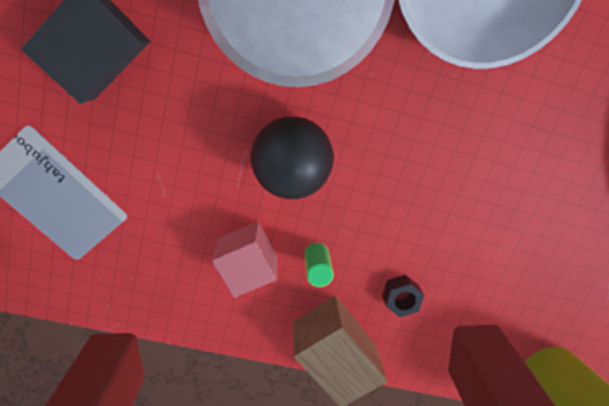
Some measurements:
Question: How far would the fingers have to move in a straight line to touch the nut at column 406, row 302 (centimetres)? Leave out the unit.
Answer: 23.5

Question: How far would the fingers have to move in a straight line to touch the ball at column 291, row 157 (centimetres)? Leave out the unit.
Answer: 13.6

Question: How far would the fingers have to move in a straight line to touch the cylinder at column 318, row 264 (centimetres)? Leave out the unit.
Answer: 17.2

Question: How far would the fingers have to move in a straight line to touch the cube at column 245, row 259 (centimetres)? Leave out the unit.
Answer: 16.9

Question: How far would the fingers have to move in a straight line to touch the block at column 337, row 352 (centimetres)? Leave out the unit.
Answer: 20.5

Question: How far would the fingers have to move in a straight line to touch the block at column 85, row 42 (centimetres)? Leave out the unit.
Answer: 21.1

